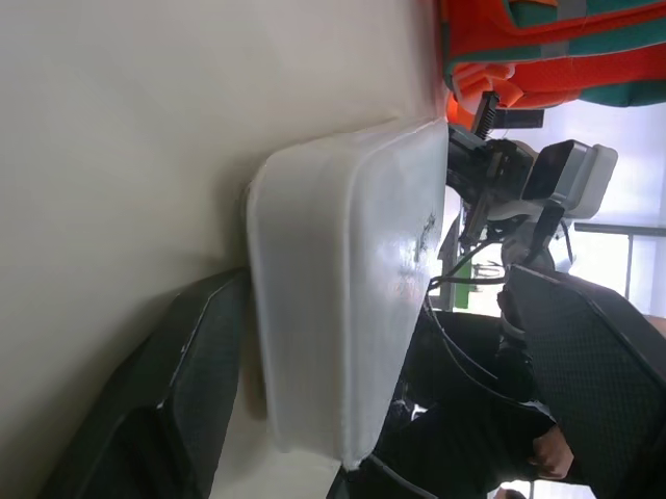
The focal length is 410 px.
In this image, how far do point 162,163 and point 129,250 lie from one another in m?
0.02

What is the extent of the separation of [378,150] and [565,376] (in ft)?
0.19

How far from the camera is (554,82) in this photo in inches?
14.53

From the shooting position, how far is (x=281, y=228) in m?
0.08

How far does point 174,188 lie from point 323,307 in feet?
0.12

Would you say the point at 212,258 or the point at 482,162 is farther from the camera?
the point at 482,162

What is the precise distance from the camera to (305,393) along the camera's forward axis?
0.307 feet

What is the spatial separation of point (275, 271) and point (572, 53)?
1.016ft

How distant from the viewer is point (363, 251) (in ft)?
0.27

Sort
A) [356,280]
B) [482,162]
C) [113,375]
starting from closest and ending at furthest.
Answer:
[113,375] → [356,280] → [482,162]

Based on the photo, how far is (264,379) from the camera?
0.10m

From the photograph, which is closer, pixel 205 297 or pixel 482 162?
pixel 205 297

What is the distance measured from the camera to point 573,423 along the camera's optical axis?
0.250 ft

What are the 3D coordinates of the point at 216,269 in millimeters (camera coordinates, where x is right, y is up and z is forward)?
(-26, -4, 91)

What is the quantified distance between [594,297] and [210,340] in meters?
0.07

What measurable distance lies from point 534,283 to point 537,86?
361mm

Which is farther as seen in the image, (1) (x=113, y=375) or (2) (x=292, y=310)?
(2) (x=292, y=310)

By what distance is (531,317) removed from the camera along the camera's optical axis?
0.09 metres

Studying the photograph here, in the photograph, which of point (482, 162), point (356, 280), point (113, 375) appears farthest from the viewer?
point (482, 162)

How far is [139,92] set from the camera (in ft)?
0.23

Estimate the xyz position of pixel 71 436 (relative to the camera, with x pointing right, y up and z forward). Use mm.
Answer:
(-43, -30, 66)

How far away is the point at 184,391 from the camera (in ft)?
0.20

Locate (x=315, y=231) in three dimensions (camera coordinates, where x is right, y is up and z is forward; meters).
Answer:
(-0.003, 0.004, 0.079)
